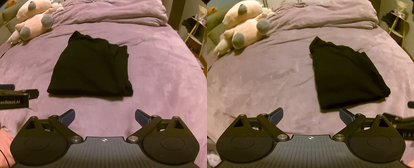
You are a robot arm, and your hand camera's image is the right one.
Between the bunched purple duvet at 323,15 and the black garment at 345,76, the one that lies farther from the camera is the bunched purple duvet.
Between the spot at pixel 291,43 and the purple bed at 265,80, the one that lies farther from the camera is the spot at pixel 291,43.
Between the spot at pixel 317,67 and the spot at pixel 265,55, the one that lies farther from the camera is the spot at pixel 265,55.
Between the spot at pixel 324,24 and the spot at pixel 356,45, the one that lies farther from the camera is the spot at pixel 324,24.
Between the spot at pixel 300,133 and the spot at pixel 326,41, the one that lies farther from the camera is the spot at pixel 326,41.
